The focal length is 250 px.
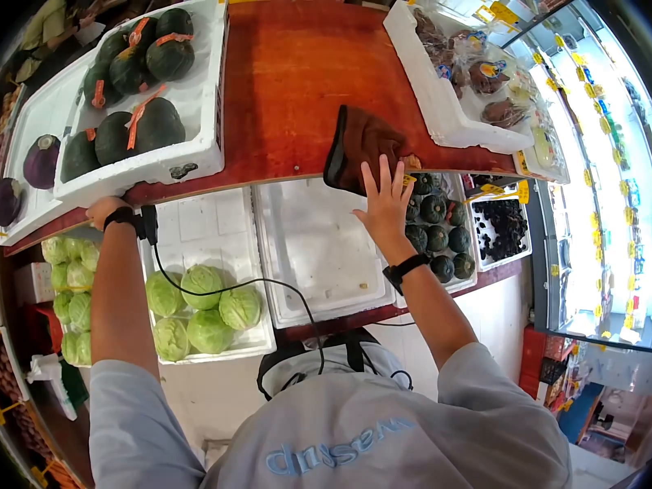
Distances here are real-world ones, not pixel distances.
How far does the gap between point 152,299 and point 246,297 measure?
0.990 ft

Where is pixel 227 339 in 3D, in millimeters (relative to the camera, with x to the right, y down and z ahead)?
(-305, 289, 691)

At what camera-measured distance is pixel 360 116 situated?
434mm

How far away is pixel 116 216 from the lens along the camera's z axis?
0.308 m

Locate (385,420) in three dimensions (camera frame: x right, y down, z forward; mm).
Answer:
(69, 208, 237)

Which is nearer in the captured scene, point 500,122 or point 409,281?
point 409,281

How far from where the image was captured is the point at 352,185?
46.2cm

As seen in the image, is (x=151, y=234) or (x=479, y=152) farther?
(x=479, y=152)

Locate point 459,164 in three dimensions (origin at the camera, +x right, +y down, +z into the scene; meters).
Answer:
(0.326, -0.200, 0.531)

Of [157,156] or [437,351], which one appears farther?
[437,351]

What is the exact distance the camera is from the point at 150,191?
0.373m

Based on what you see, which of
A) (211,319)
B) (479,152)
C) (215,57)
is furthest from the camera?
(211,319)

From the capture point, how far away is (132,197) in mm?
365

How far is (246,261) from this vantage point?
817 millimetres

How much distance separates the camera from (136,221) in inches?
13.20

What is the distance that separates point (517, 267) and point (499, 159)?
3.140 ft

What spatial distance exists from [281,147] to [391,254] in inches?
11.21

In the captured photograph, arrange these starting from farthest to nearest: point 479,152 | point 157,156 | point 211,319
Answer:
point 211,319 > point 479,152 > point 157,156

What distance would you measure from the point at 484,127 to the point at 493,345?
2.092 metres

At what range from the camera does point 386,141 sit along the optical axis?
1.478 feet

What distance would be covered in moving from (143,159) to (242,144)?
18.6 cm

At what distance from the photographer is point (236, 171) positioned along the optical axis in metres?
0.415

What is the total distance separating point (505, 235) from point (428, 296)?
1.018 metres
